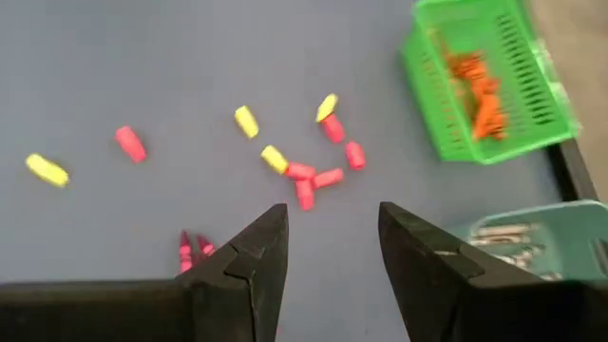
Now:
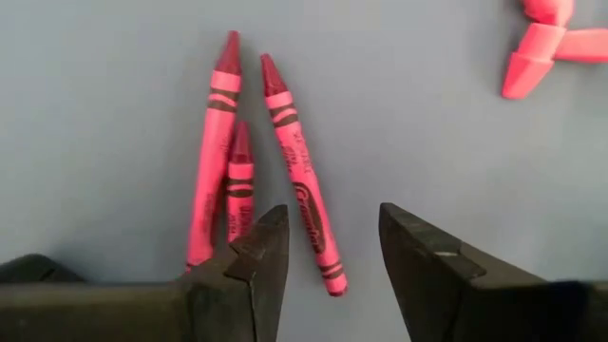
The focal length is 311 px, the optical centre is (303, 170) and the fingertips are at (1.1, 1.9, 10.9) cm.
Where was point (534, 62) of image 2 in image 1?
[305, 196]
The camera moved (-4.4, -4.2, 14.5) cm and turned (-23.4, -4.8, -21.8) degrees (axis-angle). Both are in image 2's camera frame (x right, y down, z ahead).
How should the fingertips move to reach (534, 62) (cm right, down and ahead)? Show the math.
Match in image 1: (305, 196)
Lens distortion: small
With the camera's turn undone = (305, 196) rotated by (23.4, 4.8, 21.8) degrees = (346, 72)
Disparity in x = 346 - 534 = -188 px
Pixels from centre = 346 - 303 = 43 px
Depth = (focal length * move right - pixels from centre * move ahead) / disparity = (311 * (-4.4) - 43 * 14.5) / (-188) = (-1368.4 - 623.5) / (-188) = -1991.9 / (-188) = 10.6 cm
Right of the camera = (x - centre x) * depth / focal length = (534 - 303) * 10.6 / 311 = 7.9 cm
Down from the camera = (y - centre y) * depth / focal length = (62 - 170) * 10.6 / 311 = -3.7 cm
From the fingertips = (right, down, depth) - fingertips = (7.9, -3.7, 10.6) - (1.1, 1.9, 10.9) = (6.8, -5.6, -0.3) cm
Is that point where the fingertips would close? no
